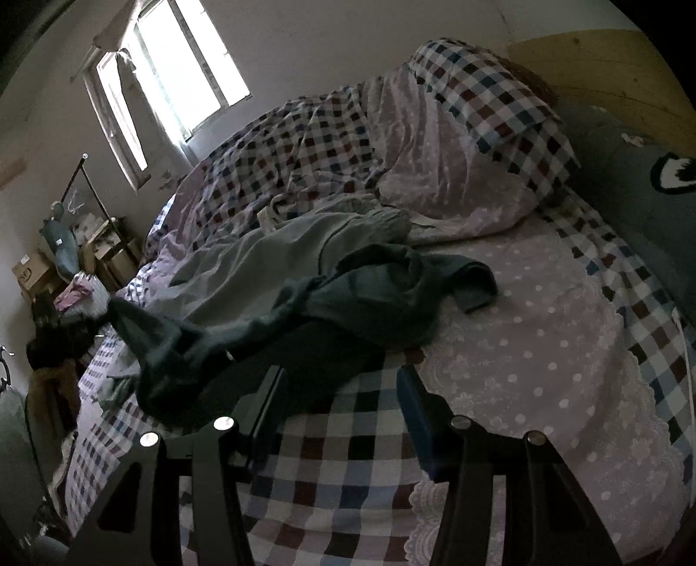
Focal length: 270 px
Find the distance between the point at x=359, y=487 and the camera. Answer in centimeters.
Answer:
18.6 centimeters.
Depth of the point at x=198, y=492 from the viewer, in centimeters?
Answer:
The camera is 4.6 centimeters from the point at x=198, y=492.
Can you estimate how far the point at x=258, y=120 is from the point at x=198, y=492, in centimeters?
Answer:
I get 92.0 centimeters.
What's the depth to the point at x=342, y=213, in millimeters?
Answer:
That's 368 millimeters.
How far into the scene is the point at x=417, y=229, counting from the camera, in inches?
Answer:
Roughly 16.4 inches.
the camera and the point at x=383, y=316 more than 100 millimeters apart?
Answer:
Yes.
